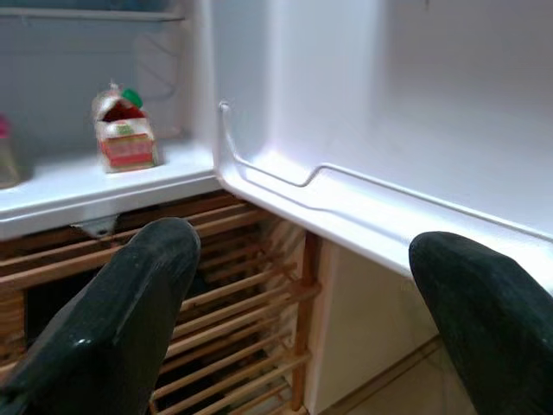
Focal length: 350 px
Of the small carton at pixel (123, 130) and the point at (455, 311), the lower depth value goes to the point at (455, 311).
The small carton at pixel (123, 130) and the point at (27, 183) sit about 5.6in from each other.
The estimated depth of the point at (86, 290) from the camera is 2.5in.
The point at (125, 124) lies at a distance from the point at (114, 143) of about 1.1in.
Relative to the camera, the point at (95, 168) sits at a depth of 19.0in.
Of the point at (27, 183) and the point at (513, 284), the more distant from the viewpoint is the point at (27, 183).
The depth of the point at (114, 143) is 17.5in.
